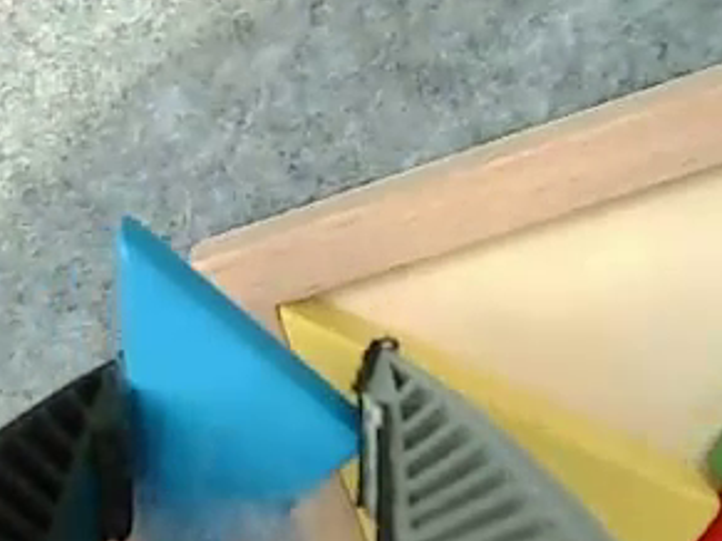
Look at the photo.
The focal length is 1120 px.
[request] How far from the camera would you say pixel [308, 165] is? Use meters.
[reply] About 0.153 m
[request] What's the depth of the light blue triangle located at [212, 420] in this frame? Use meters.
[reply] About 0.120 m
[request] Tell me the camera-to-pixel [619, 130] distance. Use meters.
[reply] About 0.146 m
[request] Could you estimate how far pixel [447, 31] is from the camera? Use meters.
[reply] About 0.147 m
